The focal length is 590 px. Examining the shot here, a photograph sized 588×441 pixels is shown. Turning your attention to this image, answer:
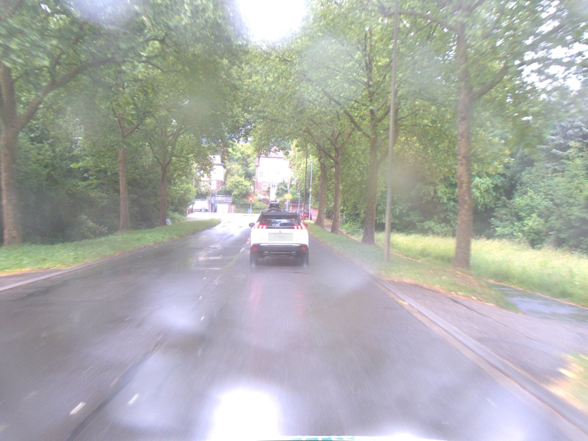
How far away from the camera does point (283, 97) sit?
31.1 metres

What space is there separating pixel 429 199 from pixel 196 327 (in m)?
57.9

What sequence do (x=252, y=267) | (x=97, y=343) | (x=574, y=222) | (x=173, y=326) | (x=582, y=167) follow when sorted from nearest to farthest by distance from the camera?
(x=97, y=343) → (x=173, y=326) → (x=252, y=267) → (x=574, y=222) → (x=582, y=167)

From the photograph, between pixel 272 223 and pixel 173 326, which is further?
pixel 272 223

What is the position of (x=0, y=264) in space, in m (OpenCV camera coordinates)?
(-7.21, 1.03, 14.68)

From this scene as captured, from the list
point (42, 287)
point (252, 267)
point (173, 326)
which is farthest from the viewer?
point (252, 267)

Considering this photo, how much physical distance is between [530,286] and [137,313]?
737 inches

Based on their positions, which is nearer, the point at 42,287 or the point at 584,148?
the point at 42,287

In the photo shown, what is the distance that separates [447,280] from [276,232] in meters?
5.03

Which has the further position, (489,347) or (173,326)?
(173,326)

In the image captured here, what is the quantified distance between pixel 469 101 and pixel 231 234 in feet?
25.1

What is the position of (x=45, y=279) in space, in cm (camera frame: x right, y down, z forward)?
(-551, 124, 1323)

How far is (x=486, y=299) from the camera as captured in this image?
13.6 metres

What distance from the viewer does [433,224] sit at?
6272 centimetres

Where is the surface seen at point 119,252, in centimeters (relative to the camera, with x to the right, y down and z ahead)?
(-593, 102, 2021)

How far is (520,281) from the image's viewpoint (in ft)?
81.2

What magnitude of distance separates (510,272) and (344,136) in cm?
2295

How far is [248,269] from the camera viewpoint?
15832 millimetres

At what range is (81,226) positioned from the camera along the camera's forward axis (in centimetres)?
4416

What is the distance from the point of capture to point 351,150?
151ft

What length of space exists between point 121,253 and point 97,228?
3150 cm

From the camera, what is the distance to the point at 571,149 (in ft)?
171

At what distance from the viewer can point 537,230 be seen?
4554 cm
